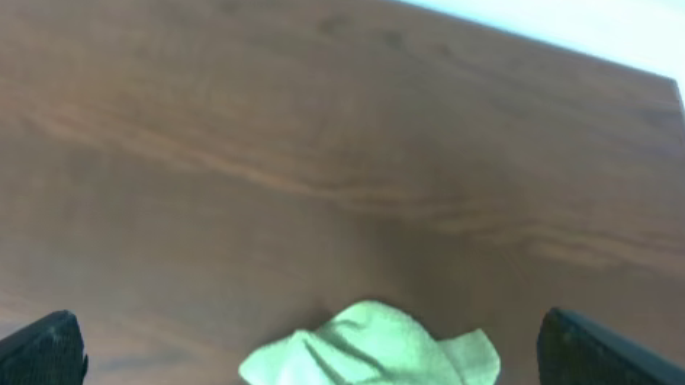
the spot at pixel 55,363 vs the spot at pixel 304,0 closest	the spot at pixel 55,363
the spot at pixel 222,151 camera range	51 centimeters
the spot at pixel 261,39–the spot at pixel 55,363 distance	56 centimeters
depth of the spot at pixel 436,39	67 centimeters
